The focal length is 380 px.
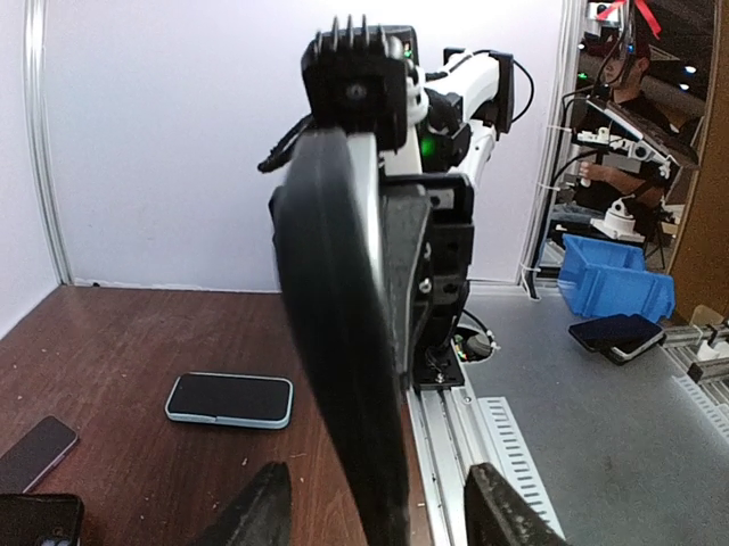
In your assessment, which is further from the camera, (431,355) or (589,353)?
(589,353)

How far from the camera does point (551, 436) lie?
404 millimetres

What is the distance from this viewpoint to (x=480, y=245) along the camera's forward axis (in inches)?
28.68

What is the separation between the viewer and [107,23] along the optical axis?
0.475m

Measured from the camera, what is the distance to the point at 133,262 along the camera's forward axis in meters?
0.697

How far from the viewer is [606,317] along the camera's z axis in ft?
1.980

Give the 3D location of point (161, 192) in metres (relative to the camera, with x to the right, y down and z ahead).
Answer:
(-0.406, -0.175, 0.637)

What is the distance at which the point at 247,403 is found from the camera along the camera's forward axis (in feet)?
1.365

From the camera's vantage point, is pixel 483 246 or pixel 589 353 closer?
pixel 589 353

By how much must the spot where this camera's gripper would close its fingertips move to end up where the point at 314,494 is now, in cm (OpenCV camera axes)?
(-5.9, 15.0, 23.8)

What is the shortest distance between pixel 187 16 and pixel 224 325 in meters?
0.541

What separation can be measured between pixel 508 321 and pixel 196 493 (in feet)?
1.766

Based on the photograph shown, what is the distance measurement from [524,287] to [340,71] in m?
0.713

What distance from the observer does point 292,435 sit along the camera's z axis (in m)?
0.398

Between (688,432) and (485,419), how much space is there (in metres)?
0.314

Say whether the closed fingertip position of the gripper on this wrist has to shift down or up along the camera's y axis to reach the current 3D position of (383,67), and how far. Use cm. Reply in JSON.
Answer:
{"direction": "up", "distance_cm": 12.7}

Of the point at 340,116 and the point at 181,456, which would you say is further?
the point at 181,456

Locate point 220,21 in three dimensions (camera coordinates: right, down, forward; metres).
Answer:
(-0.261, -0.446, 0.507)

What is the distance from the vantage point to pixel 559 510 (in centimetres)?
31.2

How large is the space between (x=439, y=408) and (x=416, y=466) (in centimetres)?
9.3

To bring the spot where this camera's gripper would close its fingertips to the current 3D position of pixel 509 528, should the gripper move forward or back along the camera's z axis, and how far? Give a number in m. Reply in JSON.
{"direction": "back", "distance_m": 0.031}

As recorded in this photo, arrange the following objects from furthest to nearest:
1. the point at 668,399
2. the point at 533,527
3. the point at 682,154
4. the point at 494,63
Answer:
the point at 682,154 > the point at 668,399 > the point at 494,63 > the point at 533,527

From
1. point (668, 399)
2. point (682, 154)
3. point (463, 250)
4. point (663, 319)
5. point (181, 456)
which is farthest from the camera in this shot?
point (663, 319)

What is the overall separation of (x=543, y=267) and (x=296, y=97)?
0.684 m

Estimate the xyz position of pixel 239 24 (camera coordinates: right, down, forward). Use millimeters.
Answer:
(-226, -437, 514)

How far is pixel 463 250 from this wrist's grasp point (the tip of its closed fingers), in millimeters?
135

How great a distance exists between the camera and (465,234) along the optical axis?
0.639 feet
